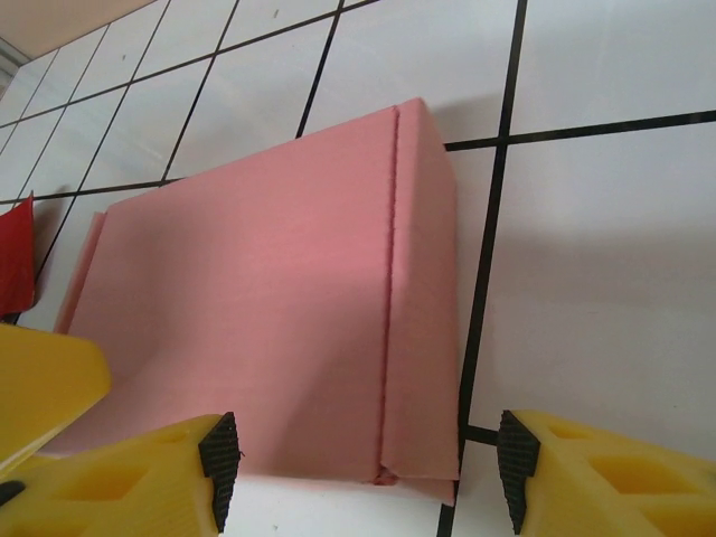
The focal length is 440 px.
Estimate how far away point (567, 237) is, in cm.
13.3
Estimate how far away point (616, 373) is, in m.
0.113
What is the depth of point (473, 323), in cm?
13.7
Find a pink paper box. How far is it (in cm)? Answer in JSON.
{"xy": [274, 288], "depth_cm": 12.9}
